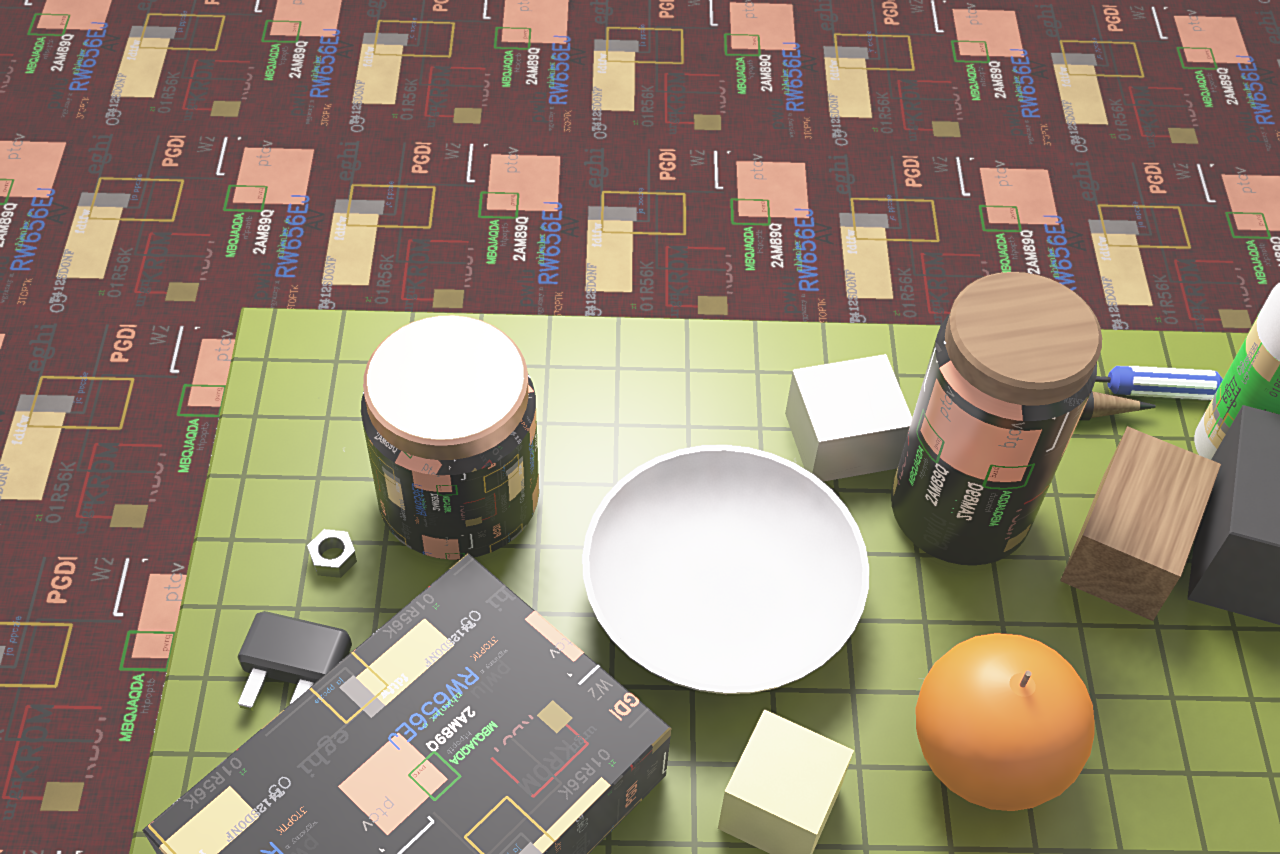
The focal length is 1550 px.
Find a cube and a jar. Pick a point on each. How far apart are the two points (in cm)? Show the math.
Cube: at (783, 787), depth ~ 62.9 cm
Jar: at (451, 436), depth ~ 65.7 cm
Offset in the image plane ~ 19.9 cm
Depth offset = 65.7 - 62.9 = 2.8 cm
Straight-line distance = sqrt(offset in the image plane**2 + depth offset**2) = sqrt(19.9**2 + 2.8**2) = 20.1 cm
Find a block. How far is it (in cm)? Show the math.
Location: (1141, 524)
Edge pixels: (1110, 602), (1174, 446)
Apparent span = sqrt((1174 - 1110)**2 + (602 - 446)**2) = 169 px
Real span ~ 8.0 cm
Depth = focal length * real span / apparent span = 1550 * 8.0 / 169 = 73.4 cm
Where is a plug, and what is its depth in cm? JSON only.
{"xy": [288, 653], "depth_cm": 68.5}
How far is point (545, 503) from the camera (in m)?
0.754
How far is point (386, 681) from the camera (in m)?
0.640
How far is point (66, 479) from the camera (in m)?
1.626
